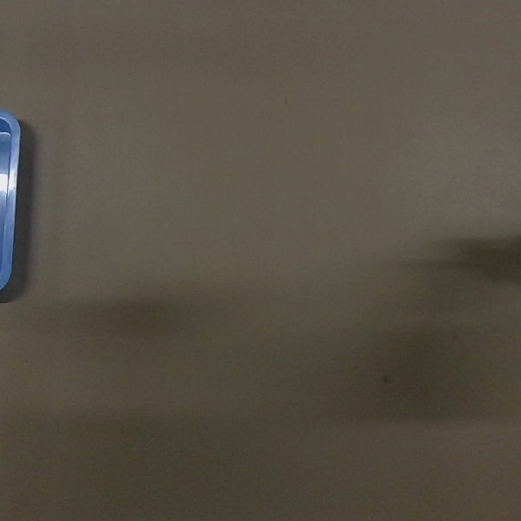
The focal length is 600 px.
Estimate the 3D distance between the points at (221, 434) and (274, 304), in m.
0.194
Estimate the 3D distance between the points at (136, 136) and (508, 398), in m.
0.662
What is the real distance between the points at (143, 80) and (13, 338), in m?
0.421
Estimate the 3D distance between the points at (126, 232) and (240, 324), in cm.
21.4
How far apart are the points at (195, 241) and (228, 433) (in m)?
0.275
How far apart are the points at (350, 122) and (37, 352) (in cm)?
56.2
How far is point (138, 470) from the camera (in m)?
0.825
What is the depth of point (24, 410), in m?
0.827
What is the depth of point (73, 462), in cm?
82.5
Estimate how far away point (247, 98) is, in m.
0.905
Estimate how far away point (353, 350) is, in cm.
85.7
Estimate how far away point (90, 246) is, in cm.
87.2
